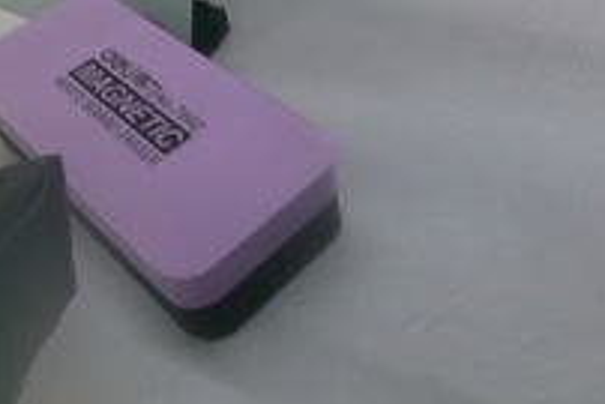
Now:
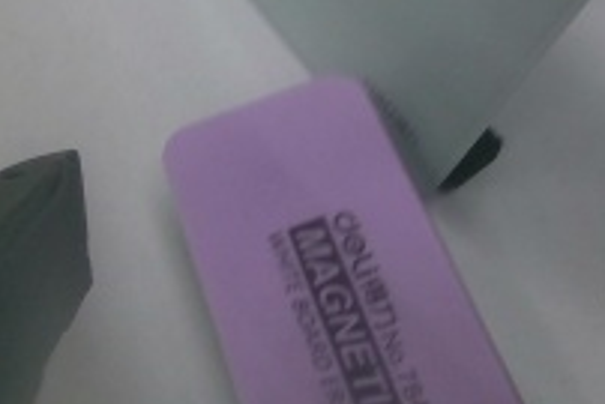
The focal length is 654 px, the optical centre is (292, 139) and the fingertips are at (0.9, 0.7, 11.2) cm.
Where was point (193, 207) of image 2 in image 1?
out of view
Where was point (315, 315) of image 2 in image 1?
[101, 106]
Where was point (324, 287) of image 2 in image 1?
[103, 90]
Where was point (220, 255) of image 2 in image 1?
[19, 105]
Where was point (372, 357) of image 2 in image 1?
[150, 110]
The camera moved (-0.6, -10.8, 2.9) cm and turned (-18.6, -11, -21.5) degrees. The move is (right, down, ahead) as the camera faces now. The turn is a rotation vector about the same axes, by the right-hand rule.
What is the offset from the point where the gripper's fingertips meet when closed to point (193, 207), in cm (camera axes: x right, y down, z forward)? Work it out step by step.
Match in image 1: out of view, so can't triangulate
Depth ≈ 14.2 cm
Right of the camera = (x - centre x) × depth / focal length = (193 - 292) × 14.2 / 654 = -2.1 cm
Down from the camera = (y - centre y) × depth / focal length = (207 - 139) × 14.2 / 654 = 1.5 cm
Offset = (right, down, depth) - fingertips = (-2.1, 1.5, 14.2) - (0.9, 0.7, 11.2) = (-3.0, 0.8, 3.0) cm
Is that point where the fingertips would close? no
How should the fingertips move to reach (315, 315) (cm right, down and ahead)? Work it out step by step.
Match in image 1: (101, 106)
Lens distortion: small
Without the rotation = (101, 106) rotated by (18.6, 11, 21.5) degrees = (287, -159)
Parallax in y = -159 - 315 = -474 px
Pixels from centre = -159 - 139 = -298 px
Depth = (focal length × move down - pixels from centre × move ahead) / parallax = (654 × (-10.8) - (-298) × 2.9) / (-474) = (-7063.2 - (-864.2)) / (-474) = -6199 / (-474) = 13.1 cm
Right of the camera = (x - centre x) × depth / focal length = (315 - 292) × 13.1 / 654 = 0.5 cm
Down from the camera = (y - centre y) × depth / focal length = (315 - 139) × 13.1 / 654 = 3.5 cm
Offset = (right, down, depth) - fingertips = (0.5, 3.5, 13.1) - (0.9, 0.7, 11.2) = (-0.4, 2.8, 1.9) cm
Is that point where the fingertips would close? no
